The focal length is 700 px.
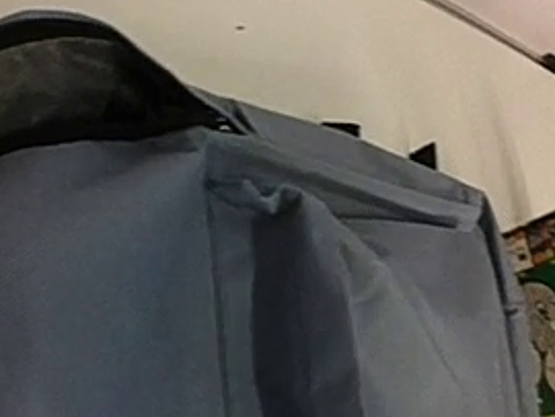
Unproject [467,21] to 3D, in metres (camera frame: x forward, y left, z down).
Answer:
(0.821, -0.233, -0.231)

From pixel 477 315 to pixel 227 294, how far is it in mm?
153

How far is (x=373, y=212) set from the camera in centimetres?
40.7

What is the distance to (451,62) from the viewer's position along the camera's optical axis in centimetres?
70.6

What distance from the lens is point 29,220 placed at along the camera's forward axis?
0.219 metres

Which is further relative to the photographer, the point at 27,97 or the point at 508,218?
the point at 508,218

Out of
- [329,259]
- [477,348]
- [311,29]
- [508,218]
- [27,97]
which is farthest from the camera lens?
[508,218]

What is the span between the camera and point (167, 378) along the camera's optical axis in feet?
0.875

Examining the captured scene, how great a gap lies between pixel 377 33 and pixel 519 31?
0.348 metres

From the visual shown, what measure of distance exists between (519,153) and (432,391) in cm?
45.7

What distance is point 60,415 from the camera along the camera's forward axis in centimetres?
19.7

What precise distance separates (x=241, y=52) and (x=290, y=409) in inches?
11.18

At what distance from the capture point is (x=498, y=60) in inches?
31.18

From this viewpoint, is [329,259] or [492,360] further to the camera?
[492,360]

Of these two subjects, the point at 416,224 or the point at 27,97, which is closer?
the point at 27,97

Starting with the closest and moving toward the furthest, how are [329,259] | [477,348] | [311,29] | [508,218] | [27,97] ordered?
1. [27,97]
2. [329,259]
3. [477,348]
4. [311,29]
5. [508,218]

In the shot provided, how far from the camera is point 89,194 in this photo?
0.253m

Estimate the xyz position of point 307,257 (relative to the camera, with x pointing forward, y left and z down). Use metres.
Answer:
(0.319, -0.014, 0.022)

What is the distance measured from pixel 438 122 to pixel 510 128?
0.148m

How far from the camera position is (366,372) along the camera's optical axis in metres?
0.324

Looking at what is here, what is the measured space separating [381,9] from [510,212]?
0.766 ft

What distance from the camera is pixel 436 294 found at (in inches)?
14.44

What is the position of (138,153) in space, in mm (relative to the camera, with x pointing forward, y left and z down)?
(305, 61, -25)
